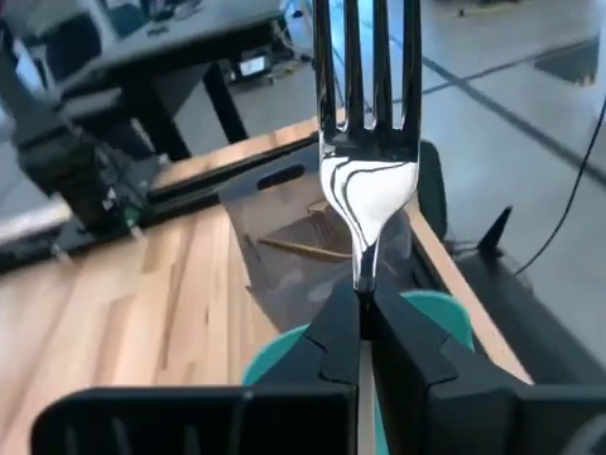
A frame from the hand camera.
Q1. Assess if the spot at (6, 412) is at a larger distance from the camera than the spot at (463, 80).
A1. No

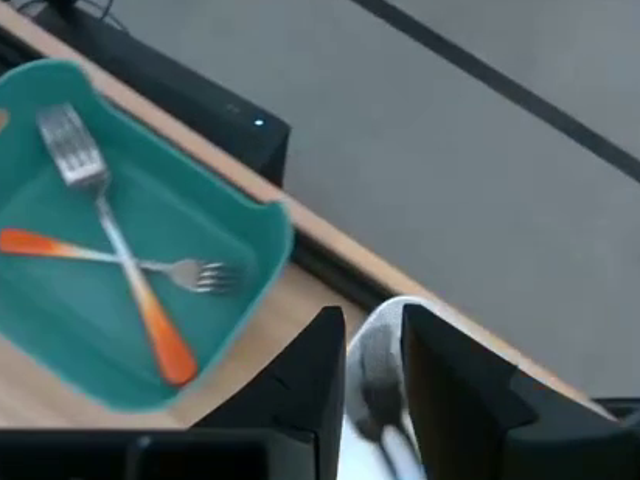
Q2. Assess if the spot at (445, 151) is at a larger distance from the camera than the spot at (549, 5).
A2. No

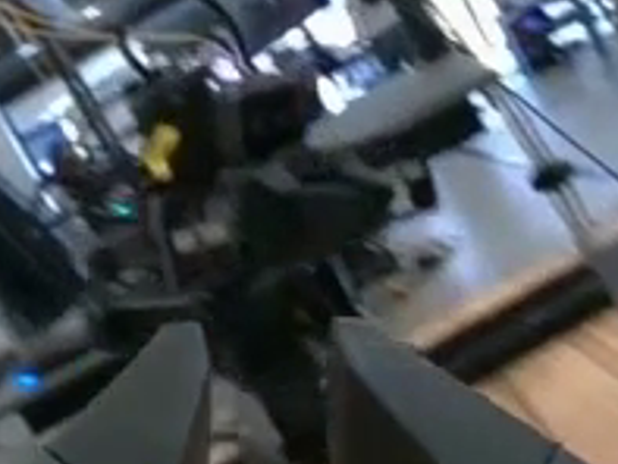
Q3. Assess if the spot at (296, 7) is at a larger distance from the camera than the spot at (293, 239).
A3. Yes

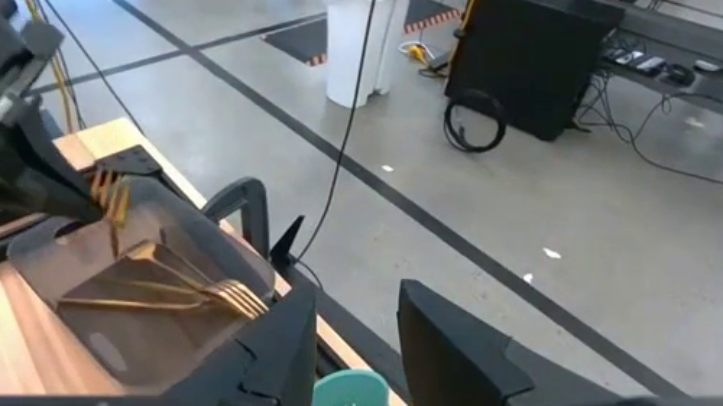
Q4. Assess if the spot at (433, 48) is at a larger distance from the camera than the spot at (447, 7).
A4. No

